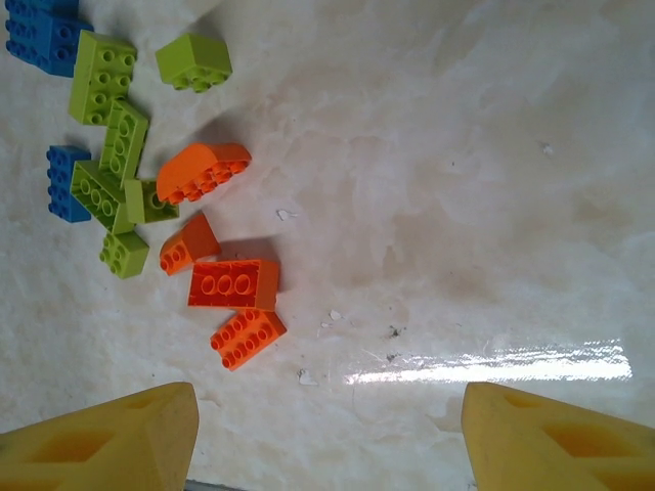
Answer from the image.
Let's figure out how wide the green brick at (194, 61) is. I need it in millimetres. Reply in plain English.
The real-world width of the green brick at (194, 61) is close to 43 mm.
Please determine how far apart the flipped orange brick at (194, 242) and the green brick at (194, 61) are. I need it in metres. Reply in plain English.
The green brick at (194, 61) lies at a distance from the flipped orange brick at (194, 242) of about 0.117 m.
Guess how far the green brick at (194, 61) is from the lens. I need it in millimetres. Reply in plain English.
Relative to the camera, the green brick at (194, 61) sits at a depth of 234 mm.
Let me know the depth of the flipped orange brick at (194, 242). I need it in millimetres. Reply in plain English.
From the lens, the flipped orange brick at (194, 242) is about 283 mm away.
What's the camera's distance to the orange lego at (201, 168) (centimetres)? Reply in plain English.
Measured from the camera, the orange lego at (201, 168) is 24.8 cm away.
